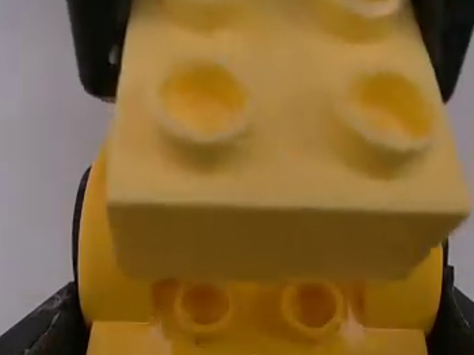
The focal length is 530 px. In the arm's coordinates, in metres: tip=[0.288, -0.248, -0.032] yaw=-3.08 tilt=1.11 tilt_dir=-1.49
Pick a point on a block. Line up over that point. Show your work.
Block: pixel (283, 111)
Spot straight below the gripper: (249, 314)
Error right in the image ≈ 0.006 m
Error up in the image ≈ 0.002 m
Image right, in the arm's axes = (cos(yaw), sin(yaw)) = (cos(-3.08), sin(-3.08)) = (-0.998, -0.062)
Image up, in the arm's axes = (-sin(yaw), cos(yaw)) = (0.062, -0.998)
Move = error right * image right + error up * image up = 0.006 * (-0.998, -0.062) + 0.002 * (0.062, -0.998) = (-0.006, -0.002) m
New position = tip + move = (0.288, -0.248) + (-0.006, -0.002) = (0.282, -0.250) m
Distance to move = sqrt((-0.006)^2 + (-0.002)^2) = 0.006 m
Lined up already (within 0.02 m)? 0.006 < 0.02, so yes
